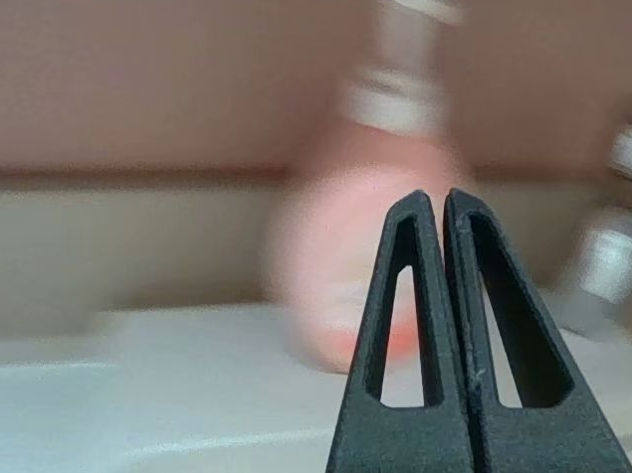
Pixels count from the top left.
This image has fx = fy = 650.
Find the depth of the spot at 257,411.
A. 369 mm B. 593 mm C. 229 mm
A
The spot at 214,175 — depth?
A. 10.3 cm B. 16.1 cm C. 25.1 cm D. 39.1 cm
D
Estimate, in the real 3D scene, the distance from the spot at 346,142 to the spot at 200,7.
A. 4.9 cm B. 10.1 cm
B
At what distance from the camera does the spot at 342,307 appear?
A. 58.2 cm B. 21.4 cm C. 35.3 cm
C
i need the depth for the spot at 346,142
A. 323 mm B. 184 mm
A
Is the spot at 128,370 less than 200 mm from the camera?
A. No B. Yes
A
